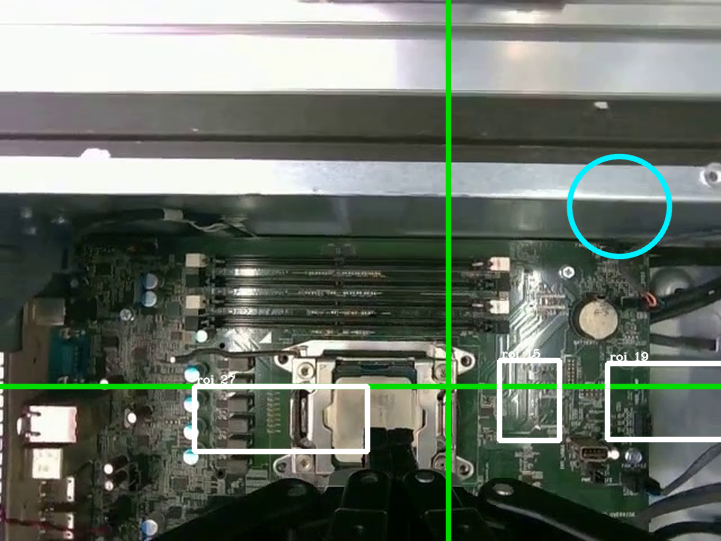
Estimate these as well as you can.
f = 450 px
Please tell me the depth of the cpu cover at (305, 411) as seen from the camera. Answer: 22.4 centimetres
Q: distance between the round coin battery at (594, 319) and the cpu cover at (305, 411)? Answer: 15.3 centimetres
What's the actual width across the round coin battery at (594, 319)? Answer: 2.4 centimetres
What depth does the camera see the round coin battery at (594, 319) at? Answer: 22.4 centimetres
